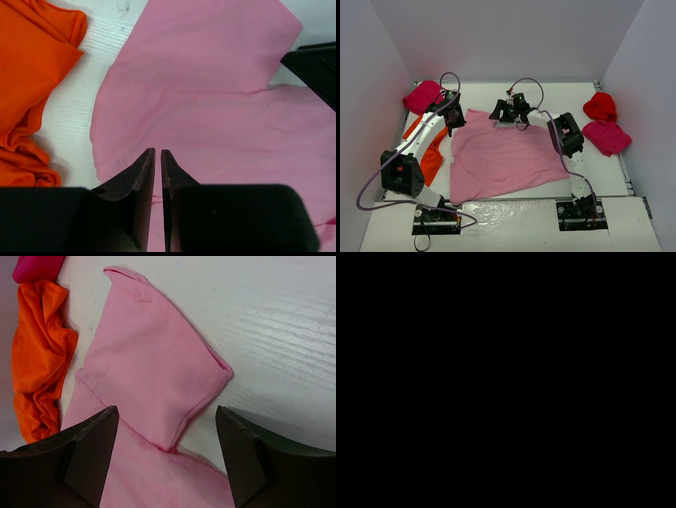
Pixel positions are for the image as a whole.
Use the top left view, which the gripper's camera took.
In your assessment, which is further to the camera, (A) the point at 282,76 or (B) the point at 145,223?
(A) the point at 282,76

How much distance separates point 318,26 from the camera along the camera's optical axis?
261 millimetres

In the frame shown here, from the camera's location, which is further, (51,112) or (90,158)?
(90,158)

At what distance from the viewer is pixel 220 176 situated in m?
0.31

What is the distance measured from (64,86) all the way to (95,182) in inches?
5.48

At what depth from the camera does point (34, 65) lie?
8.09 inches

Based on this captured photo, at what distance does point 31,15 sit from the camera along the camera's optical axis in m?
0.19

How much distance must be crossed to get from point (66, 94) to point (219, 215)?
0.868ft

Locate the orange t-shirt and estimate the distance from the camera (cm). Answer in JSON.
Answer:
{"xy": [36, 63], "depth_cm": 20.5}

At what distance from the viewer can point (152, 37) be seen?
243 mm

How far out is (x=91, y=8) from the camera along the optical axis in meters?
0.23

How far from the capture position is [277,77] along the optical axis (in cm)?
27.6

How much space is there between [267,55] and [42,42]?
0.26 m

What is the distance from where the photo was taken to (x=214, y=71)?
0.864ft

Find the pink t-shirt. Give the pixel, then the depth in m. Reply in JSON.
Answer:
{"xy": [210, 105], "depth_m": 0.278}

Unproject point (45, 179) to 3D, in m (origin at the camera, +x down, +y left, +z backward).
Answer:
(0.063, 0.152, -0.256)

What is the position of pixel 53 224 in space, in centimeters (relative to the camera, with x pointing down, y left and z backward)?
(1.4, 1.7, -3.0)

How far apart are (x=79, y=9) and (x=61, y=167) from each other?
0.660ft

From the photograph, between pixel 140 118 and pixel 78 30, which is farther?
pixel 140 118
